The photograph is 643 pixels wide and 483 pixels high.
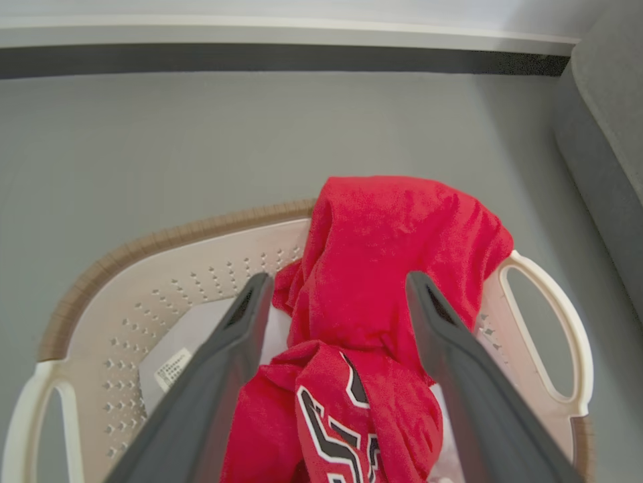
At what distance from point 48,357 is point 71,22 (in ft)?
1.204

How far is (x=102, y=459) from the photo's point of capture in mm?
177

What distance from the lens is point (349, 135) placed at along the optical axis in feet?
1.469

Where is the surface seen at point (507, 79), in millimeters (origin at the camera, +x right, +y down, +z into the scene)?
(329, -287, 571)

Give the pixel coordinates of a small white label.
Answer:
[170,369]

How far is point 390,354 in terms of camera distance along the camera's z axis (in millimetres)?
238

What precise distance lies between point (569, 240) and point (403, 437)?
42.2cm

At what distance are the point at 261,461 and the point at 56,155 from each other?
1.244 ft

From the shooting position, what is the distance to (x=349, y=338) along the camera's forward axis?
0.745 feet

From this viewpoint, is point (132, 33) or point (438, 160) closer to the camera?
point (132, 33)

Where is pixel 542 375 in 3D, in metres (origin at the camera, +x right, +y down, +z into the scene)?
(0.153, 0.093, 0.214)

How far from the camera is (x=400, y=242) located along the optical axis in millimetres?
212

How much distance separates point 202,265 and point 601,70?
482 millimetres

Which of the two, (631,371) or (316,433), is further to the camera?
(631,371)

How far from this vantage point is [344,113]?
46.3 centimetres

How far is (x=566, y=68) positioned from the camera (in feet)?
1.338

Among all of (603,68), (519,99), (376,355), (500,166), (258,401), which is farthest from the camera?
(519,99)

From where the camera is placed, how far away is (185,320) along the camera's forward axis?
0.262 metres
